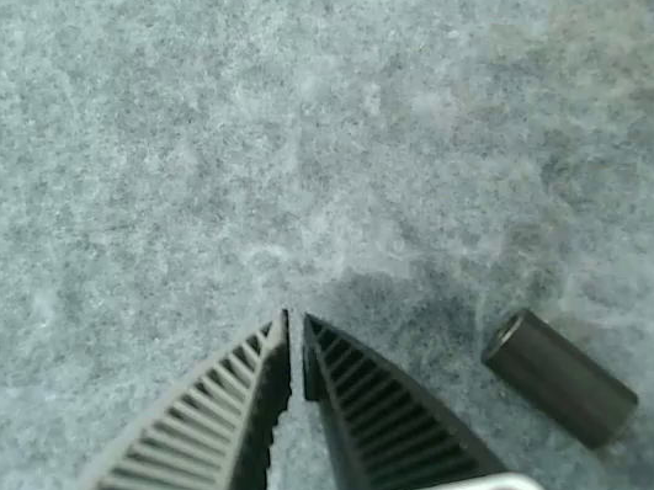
**Range to the lone black sleeve at x=558, y=377 (centimeters)? Roughly is fine. Just the number.**
12

**Compute the norm of the vector from the lone black sleeve at x=558, y=377 to point x=32, y=165. In centimeters, please. Roughly is fine. Just the number.**
15

**how far is point x=139, y=137 from point x=259, y=163 in real life
In centimeters, please. Roughly is fine. Just the number.**
3

**Where along the depth axis is point x=494, y=217, counting from the camera (centimeters)? Roughly is fine. Just the number.**
14

**Find the real distance, not the image one, between point x=51, y=267 and point x=494, y=217. In centimeters, please. Roughly is fine. Just the number.**
12

**What is the distance between the camera and point x=480, y=299 (centimeters)? Roughly is fine. Just the number.**
14

**How far off is point x=538, y=37 from point x=480, y=299 (centimeters)? Roughly is fine. Just the number.**
7

**Compute the depth of point x=139, y=137 in camera coordinates. In centimeters, please. Roughly is fine. Just the number.**
16

